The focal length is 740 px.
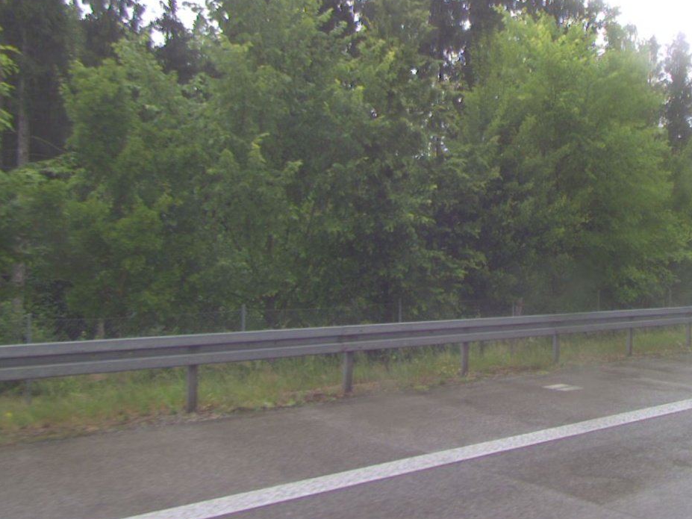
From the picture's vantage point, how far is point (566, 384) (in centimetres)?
888

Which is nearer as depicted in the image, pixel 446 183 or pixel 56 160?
pixel 56 160

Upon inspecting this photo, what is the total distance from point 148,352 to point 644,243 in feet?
40.9

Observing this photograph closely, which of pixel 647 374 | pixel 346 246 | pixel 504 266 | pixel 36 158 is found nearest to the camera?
pixel 647 374

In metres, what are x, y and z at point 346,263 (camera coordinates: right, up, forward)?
(0.04, -0.08, 12.96)

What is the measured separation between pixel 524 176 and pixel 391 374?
5451mm

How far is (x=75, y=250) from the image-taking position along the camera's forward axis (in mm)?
10554

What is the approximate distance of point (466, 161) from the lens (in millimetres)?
13360

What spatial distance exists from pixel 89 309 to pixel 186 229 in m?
1.85

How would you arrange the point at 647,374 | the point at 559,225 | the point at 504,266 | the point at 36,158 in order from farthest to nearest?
the point at 504,266, the point at 559,225, the point at 36,158, the point at 647,374

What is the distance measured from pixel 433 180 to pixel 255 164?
10.7 feet

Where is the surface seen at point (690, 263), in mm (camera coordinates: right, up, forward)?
(9354, -117, 19332)

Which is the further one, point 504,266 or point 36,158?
point 504,266

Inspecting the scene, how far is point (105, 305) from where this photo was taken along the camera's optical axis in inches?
421

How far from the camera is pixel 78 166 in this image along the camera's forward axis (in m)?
10.9

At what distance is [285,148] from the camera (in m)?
12.6

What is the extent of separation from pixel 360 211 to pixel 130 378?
4464 millimetres

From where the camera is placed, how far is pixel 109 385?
8700mm

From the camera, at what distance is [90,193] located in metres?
9.93

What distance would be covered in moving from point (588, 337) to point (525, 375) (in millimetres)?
6632

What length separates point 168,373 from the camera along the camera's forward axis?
33.3 feet

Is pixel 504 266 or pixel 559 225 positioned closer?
pixel 559 225

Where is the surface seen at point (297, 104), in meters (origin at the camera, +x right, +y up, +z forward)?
(-0.85, 2.70, 13.60)
